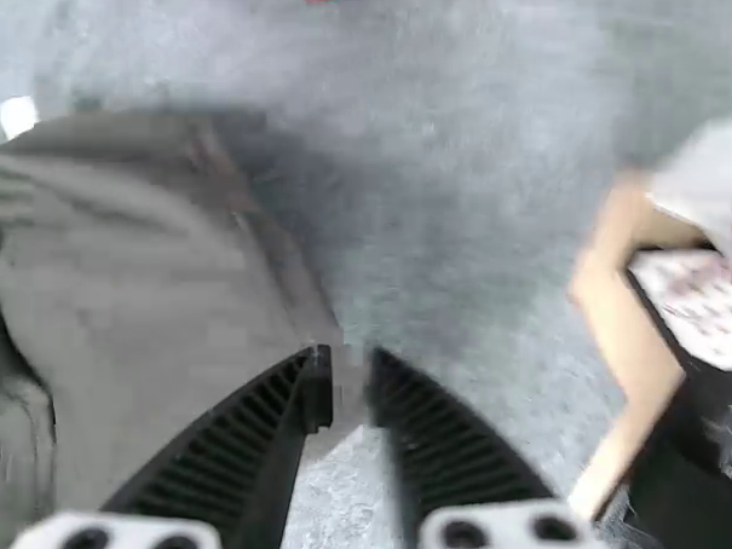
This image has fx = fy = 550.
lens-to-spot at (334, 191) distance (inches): 11
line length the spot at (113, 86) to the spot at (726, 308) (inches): 12
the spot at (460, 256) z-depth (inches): 11
